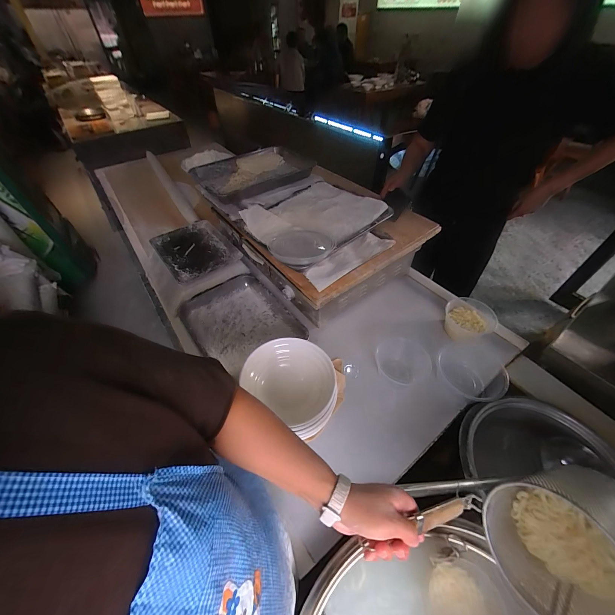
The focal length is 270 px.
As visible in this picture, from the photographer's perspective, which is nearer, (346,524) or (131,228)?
(346,524)

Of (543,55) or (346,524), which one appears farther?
(543,55)

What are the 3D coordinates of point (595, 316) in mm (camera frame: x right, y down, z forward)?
(983, 31, 915)

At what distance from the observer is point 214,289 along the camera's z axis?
0.992 meters

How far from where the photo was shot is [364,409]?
721mm

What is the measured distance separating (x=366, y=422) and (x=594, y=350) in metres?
0.690

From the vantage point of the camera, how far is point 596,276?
1.801 metres

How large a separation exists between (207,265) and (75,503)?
87.9 centimetres

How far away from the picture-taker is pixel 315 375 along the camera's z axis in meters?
0.619

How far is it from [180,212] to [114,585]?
5.009ft

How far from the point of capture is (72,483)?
0.169m

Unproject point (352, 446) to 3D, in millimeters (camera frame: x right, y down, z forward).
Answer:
(117, 357, 689)

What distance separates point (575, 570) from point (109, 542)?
0.599 metres

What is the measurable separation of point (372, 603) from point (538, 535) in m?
0.408

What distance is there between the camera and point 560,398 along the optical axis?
0.749 metres

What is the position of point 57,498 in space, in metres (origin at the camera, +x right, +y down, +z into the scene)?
(-0.150, 0.114, 0.161)

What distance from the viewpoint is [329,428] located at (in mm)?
733

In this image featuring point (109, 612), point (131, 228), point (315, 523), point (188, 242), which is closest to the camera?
point (109, 612)

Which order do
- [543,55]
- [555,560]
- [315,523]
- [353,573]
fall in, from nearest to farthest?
[555,560] → [315,523] → [353,573] → [543,55]

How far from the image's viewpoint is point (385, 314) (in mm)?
972

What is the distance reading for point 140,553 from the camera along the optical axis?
0.622ft

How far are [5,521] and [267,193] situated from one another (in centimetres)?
94.0

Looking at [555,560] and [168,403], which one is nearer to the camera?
[168,403]
